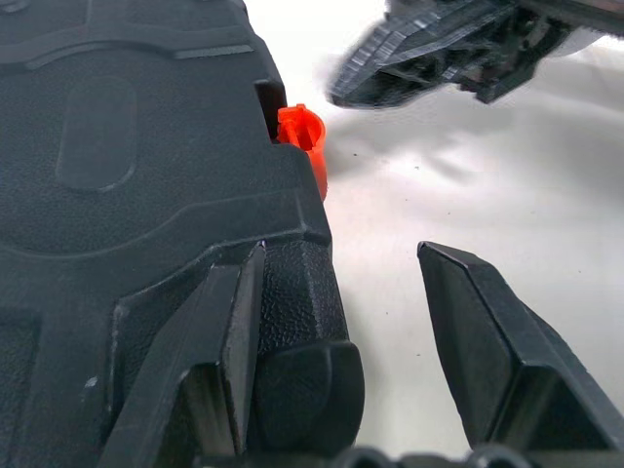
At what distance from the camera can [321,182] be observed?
147 millimetres

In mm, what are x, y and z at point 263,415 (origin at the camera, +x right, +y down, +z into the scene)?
(-11, 43, 90)

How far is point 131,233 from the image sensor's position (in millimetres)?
111

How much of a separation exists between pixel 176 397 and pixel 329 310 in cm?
5.4

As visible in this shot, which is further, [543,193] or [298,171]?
[543,193]

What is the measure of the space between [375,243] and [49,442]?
0.126 meters

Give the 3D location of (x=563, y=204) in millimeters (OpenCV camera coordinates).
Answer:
(127, -16, 192)

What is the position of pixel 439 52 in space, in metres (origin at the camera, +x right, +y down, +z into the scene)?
(0.043, -0.063, 0.130)

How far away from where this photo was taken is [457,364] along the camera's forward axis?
0.080 meters

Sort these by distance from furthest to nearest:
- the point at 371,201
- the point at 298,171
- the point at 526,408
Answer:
1. the point at 371,201
2. the point at 298,171
3. the point at 526,408

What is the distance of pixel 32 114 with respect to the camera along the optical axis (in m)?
0.134

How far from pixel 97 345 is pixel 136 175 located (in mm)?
55

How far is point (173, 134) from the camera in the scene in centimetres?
13.3

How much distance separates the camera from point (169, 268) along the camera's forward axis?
106 millimetres

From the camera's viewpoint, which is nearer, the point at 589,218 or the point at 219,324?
the point at 219,324

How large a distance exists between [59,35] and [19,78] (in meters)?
0.028

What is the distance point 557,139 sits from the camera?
220mm

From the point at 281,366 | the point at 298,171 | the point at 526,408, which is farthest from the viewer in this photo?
the point at 298,171

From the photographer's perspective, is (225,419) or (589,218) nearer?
(225,419)

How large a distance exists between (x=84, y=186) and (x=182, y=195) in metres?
0.031

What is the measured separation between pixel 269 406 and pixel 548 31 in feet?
0.530

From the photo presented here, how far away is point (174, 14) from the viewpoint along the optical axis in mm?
169

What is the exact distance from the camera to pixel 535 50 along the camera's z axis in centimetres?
15.0
